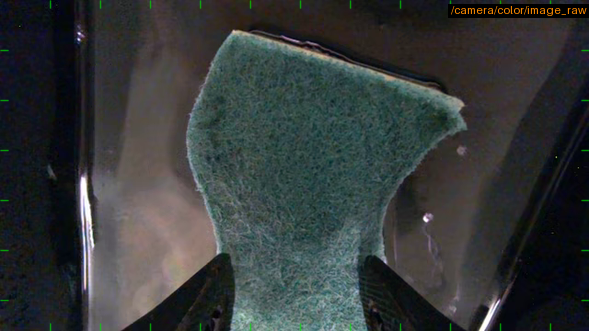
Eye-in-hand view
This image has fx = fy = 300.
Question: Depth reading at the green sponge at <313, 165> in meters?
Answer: 0.103 metres or so.

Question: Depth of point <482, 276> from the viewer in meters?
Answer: Depth: 0.119 metres.

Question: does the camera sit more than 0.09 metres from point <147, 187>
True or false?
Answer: True

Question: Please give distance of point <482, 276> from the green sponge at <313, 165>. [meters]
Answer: Close to 0.084 metres.

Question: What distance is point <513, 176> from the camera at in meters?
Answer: 0.107 metres or so.

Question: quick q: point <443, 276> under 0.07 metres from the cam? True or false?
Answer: False

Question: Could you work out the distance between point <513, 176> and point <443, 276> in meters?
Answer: Close to 0.047 metres.

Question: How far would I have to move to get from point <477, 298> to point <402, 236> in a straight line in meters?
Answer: Best guess: 0.044 metres.

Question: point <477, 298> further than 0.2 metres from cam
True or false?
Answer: False

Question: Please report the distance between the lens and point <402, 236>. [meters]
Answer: Somewhere near 0.116 metres.

